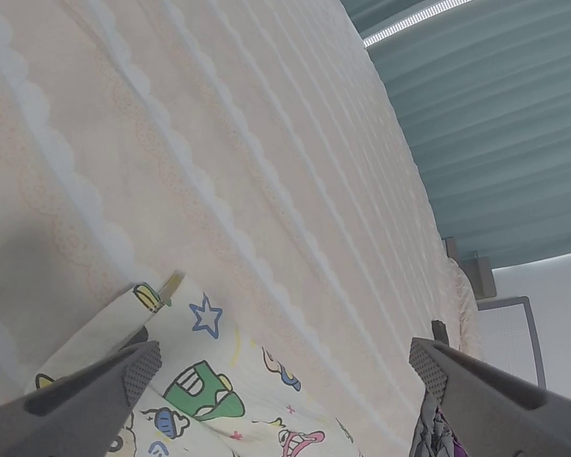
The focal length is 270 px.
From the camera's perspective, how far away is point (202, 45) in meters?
0.21

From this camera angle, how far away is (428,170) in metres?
1.52

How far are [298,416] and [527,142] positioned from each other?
5.714ft

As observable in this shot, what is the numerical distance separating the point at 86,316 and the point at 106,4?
0.695 ft

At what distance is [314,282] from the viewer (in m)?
0.28

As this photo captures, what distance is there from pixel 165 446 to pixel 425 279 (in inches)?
31.50

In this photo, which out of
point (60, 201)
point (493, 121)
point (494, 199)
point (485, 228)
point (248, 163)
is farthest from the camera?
point (485, 228)

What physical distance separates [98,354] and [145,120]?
14.1 cm

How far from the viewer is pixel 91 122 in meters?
0.13

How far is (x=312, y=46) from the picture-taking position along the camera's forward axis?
1.461ft

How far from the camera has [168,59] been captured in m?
0.18

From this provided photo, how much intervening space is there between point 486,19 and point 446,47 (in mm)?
245

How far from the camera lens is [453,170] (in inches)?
57.17

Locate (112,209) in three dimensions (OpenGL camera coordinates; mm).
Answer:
(-95, 10, -134)

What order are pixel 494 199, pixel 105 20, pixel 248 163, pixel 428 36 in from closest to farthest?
pixel 105 20
pixel 248 163
pixel 428 36
pixel 494 199

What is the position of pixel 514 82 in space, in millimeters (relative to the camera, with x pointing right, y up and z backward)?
(1154, 711, -1001)

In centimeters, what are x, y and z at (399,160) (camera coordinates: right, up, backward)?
(36.9, 21.6, -82.8)

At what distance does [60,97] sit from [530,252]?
2343 millimetres

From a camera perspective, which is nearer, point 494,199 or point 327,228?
point 327,228

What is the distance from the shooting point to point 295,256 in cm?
26.1

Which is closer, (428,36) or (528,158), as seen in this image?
(428,36)

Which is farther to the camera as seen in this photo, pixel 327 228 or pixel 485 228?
pixel 485 228

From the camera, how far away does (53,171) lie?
4.32 inches
